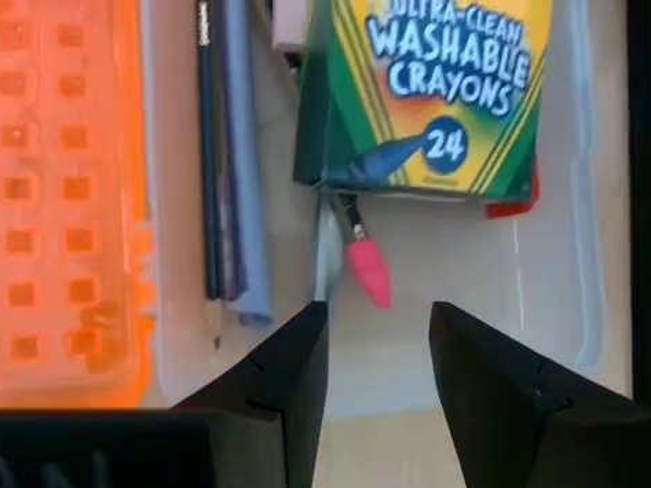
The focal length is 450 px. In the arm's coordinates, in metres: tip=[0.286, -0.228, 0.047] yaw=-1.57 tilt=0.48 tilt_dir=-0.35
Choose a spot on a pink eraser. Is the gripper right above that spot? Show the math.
Pink eraser: at (362, 249)
Where the gripper would land: (338, 319)
Offset right in the image ≈ 0.005 m
Offset up in the image ≈ 0.024 m
Image right, in the arm's axes = (cos(yaw), sin(yaw)) = (cos(-1.57), sin(-1.57)) = (0.001, -1.000)
Image up, in the arm's axes = (-sin(yaw), cos(yaw)) = (1.000, 0.001)
Move = offset right × image right + offset up × image up = 0.005 × (0.001, -1.000) + 0.024 × (1.000, 0.001) = (0.024, -0.005) m
Target = tip + move = (0.286, -0.228) + (0.024, -0.005) = (0.310, -0.233) m
Length of the move = √(0.024² + (-0.005)²) = 0.025 m
Lined up (within 0.02 m)? 0.025 ≥ 0.02, so no
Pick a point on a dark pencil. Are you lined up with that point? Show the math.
Dark pencil: at (205, 48)
Where the gripper would land: (338, 319)
Offset right in the image ≈ -0.048 m
Offset up in the image ≈ 0.090 m
Image right, in the arm's axes = (cos(yaw), sin(yaw)) = (cos(-1.57), sin(-1.57)) = (0.001, -1.000)
Image up, in the arm's axes = (-sin(yaw), cos(yaw)) = (1.000, 0.001)
Move = offset right × image right + offset up × image up = -0.048 × (0.001, -1.000) + 0.090 × (1.000, 0.001) = (0.090, 0.048) m
Target = tip + move = (0.286, -0.228) + (0.090, 0.048) = (0.376, -0.180) m
Length of the move = √(0.090² + 0.048²) = 0.102 m
Lined up (within 0.02 m)? 0.102 ≥ 0.02, so no
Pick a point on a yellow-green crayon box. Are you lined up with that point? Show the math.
Yellow-green crayon box: at (423, 70)
Where the gripper would land: (338, 319)
Offset right in the image ≈ 0.017 m
Offset up in the image ≈ 0.073 m
Image right, in the arm's axes = (cos(yaw), sin(yaw)) = (cos(-1.57), sin(-1.57)) = (0.001, -1.000)
Image up, in the arm's axes = (-sin(yaw), cos(yaw)) = (1.000, 0.001)
Move = offset right × image right + offset up × image up = 0.017 × (0.001, -1.000) + 0.073 × (1.000, 0.001) = (0.073, -0.017) m
Target = tip + move = (0.286, -0.228) + (0.073, -0.017) = (0.359, -0.245) m
Length of the move = √(0.073² + (-0.017)²) = 0.075 m
Lined up (within 0.02 m)? 0.075 ≥ 0.02, so no
